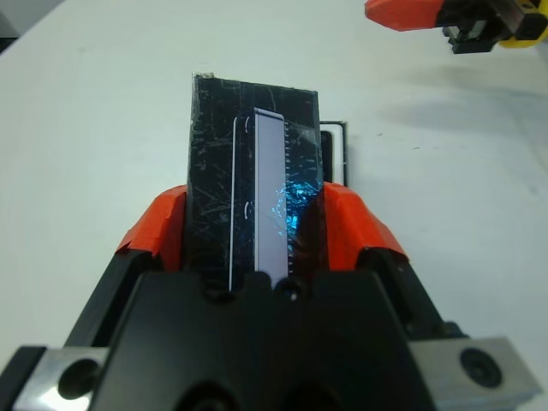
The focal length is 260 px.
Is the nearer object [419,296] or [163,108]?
[419,296]

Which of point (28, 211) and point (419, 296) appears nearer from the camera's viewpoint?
point (419, 296)

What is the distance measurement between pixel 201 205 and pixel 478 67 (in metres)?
0.40

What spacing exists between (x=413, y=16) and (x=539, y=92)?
0.20 metres

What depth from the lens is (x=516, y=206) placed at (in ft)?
0.72

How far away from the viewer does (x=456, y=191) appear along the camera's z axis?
0.778 feet

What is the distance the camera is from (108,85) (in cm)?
42.8

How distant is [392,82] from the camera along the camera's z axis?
0.32 m

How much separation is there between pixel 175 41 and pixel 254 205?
0.49m

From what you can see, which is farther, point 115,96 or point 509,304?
point 115,96

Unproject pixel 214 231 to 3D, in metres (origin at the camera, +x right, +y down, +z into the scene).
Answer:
(-0.018, 0.007, 0.105)

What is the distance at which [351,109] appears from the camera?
313 mm

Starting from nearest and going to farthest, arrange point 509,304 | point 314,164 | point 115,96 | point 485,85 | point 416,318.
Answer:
point 416,318 → point 314,164 → point 509,304 → point 485,85 → point 115,96

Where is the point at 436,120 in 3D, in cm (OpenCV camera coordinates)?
(19.7, -10.4, 28.2)

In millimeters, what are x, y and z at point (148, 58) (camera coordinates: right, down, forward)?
(-191, -274, 449)

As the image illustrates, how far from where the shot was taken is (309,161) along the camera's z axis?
0.12 meters

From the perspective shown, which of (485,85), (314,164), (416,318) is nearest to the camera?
(416,318)

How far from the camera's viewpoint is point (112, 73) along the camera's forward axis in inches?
17.55

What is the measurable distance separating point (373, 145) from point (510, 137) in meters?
0.13

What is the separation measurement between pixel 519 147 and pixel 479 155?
0.04 meters

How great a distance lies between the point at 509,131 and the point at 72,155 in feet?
1.71

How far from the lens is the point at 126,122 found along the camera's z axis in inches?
14.62

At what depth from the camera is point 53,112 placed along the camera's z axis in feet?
1.35
